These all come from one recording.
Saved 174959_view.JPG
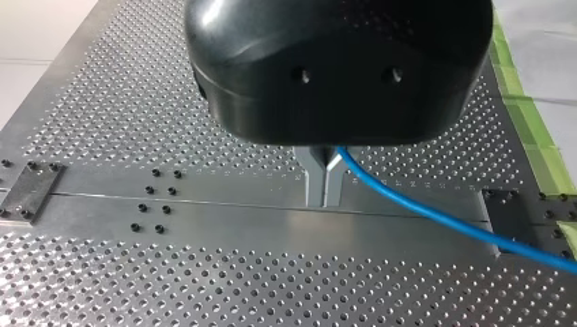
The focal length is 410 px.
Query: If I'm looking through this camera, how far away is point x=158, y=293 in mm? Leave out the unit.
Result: 463
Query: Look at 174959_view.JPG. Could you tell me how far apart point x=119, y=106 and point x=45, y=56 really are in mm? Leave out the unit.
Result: 227
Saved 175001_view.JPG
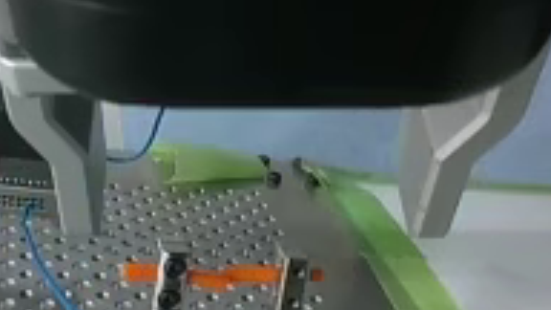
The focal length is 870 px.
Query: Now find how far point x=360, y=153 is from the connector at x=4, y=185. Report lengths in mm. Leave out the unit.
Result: 393
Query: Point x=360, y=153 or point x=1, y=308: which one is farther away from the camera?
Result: point x=360, y=153
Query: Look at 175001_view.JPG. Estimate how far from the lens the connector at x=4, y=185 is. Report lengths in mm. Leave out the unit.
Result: 447
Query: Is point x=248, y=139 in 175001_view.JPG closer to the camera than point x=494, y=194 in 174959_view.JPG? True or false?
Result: false
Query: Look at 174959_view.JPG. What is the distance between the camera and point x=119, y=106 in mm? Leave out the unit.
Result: 666
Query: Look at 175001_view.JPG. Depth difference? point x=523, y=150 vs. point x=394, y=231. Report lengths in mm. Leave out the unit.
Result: 208
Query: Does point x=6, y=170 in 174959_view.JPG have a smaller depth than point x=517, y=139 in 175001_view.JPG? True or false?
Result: true
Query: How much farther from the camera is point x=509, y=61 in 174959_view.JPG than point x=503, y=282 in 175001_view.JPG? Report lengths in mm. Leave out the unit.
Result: 206
